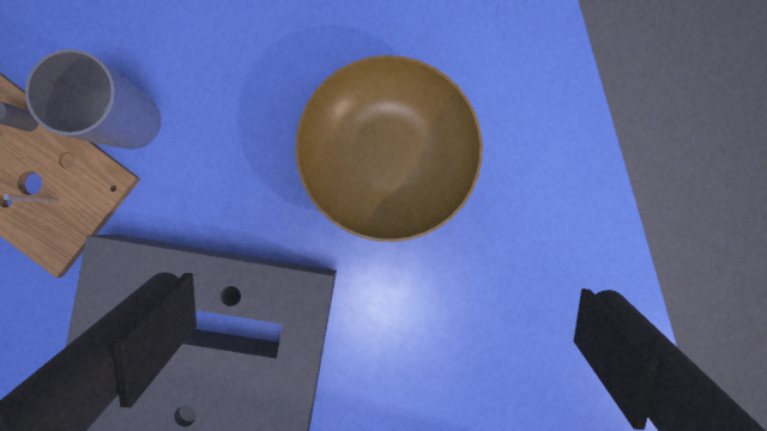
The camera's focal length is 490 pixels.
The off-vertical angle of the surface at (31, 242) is 90°.
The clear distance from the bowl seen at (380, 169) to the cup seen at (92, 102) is 14 cm.
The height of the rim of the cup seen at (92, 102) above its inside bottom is 10 cm.
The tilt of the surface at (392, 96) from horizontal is 30°.
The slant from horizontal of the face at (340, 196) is 36°.
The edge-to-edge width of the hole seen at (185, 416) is 2 cm.
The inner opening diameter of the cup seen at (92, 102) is 6 cm.
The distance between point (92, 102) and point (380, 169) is 28 cm.
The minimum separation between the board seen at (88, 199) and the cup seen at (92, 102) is 1 cm.
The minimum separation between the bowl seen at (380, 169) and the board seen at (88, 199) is 16 cm.
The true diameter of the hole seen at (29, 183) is 2 cm.
